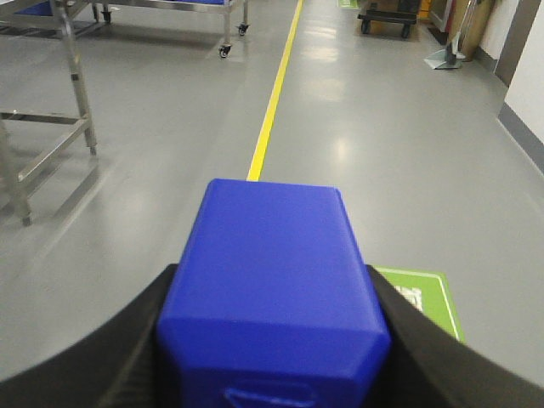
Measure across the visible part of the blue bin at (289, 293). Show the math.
Real span: about 4.7 cm
Opposite edges: (168, 293), (374, 293)
Apparent span = 374 - 168 = 206 px
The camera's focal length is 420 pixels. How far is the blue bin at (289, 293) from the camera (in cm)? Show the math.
Distance = focal length * real span / apparent span = 420 * 4.7 / 206 = 9.6 cm
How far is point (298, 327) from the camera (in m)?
0.096
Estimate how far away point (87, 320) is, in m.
1.293
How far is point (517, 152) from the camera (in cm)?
235.2
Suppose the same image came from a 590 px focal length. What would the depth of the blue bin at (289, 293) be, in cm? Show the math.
Distance = focal length * real span / apparent span = 590 * 4.7 / 206 = 13.5 cm
